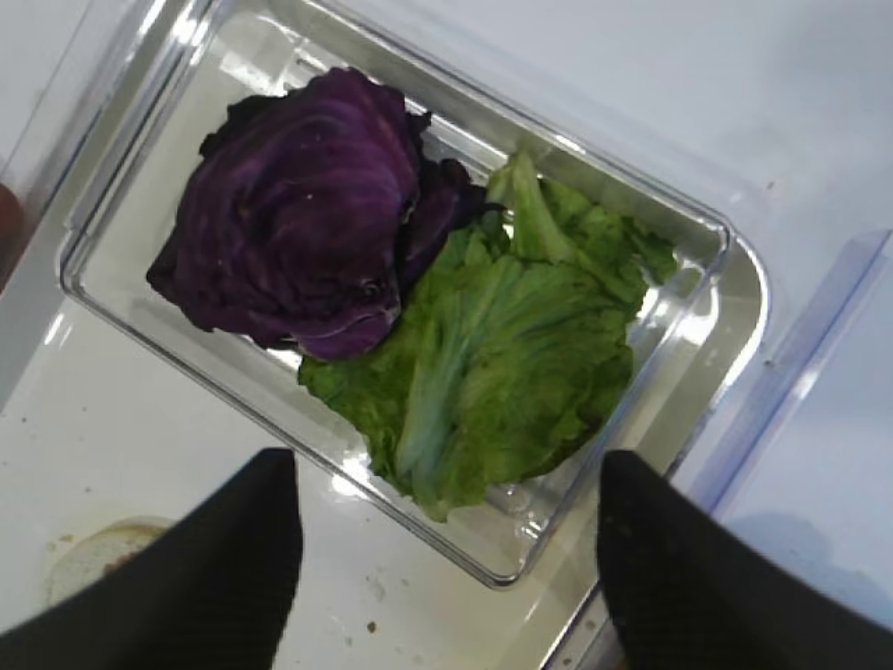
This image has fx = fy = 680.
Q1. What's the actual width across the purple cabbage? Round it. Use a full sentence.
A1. The real width of the purple cabbage is roughly 10 centimetres.

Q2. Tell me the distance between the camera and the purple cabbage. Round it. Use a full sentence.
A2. From where the picture was taken, the purple cabbage is about 24 centimetres away.

